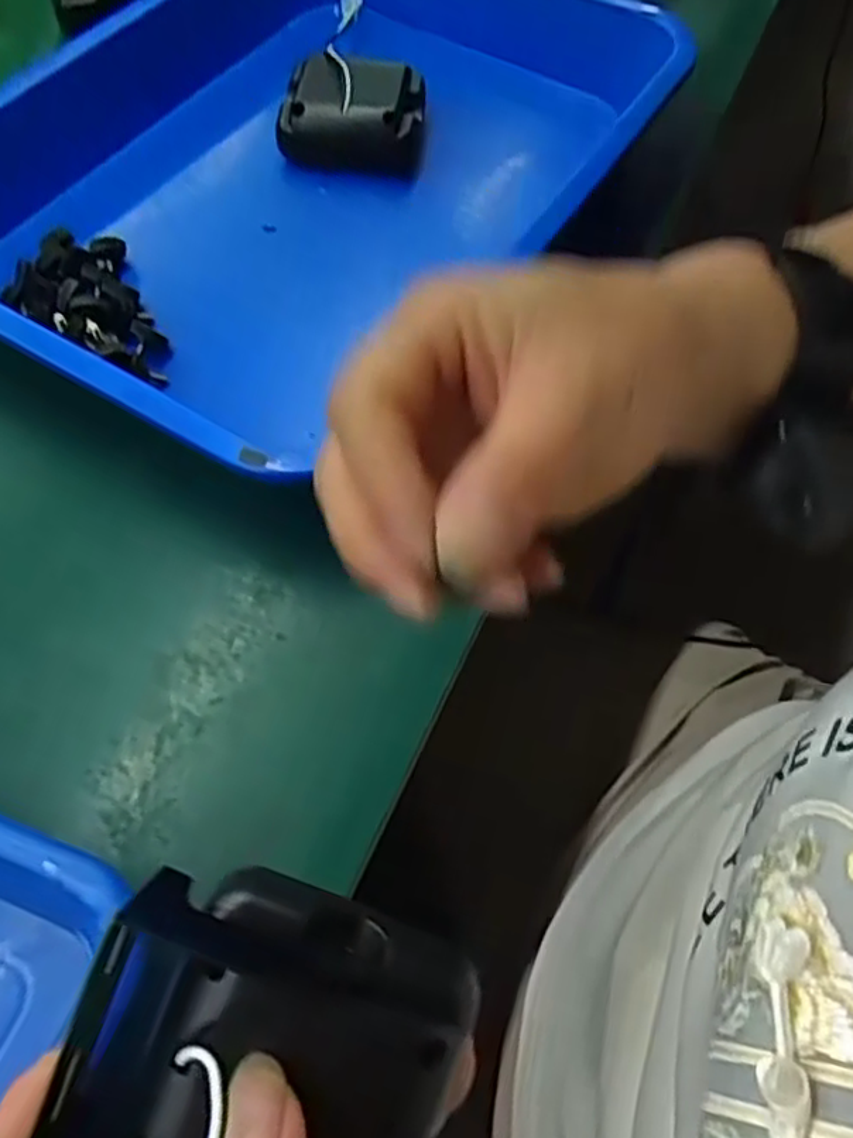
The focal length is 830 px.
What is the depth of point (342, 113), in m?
0.41
